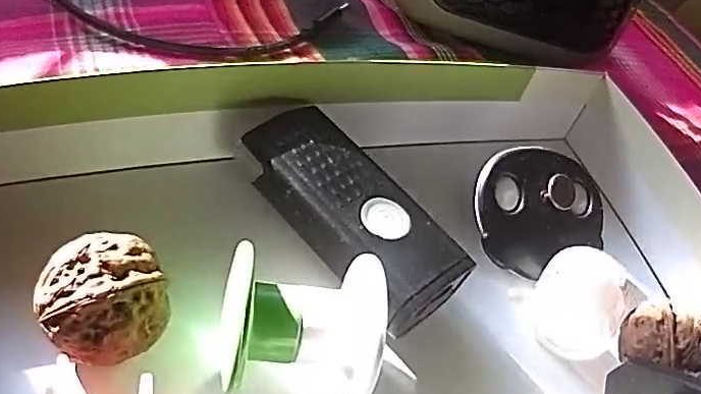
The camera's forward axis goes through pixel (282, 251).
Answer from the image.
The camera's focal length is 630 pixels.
Q1. Determine the 3D coordinates of the walnut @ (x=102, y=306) in the camera frame, defined as x right, y down, z forward, and express them in cm.
A1. [-3.7, 0.9, 12.4]

